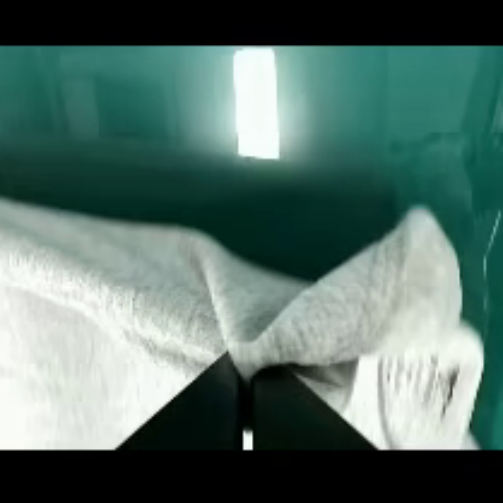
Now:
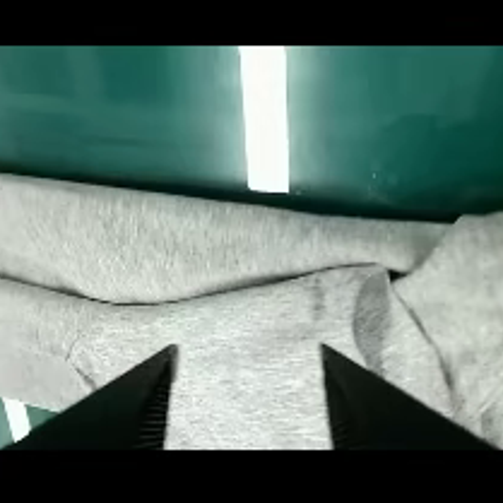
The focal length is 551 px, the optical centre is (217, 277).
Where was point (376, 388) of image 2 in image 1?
on the gripper
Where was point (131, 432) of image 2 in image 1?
on the gripper
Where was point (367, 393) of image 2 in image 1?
on the gripper
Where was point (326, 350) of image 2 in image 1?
on the gripper
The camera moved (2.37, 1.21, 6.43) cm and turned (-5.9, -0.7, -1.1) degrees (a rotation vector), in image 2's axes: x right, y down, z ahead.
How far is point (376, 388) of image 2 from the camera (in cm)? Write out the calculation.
Match in image 1: it moves with the camera, so can't triangulate
Estimated depth ≈ 13.0 cm
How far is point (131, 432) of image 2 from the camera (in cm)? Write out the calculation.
Match in image 1: it moves with the camera, so can't triangulate
Estimated depth ≈ 12.5 cm
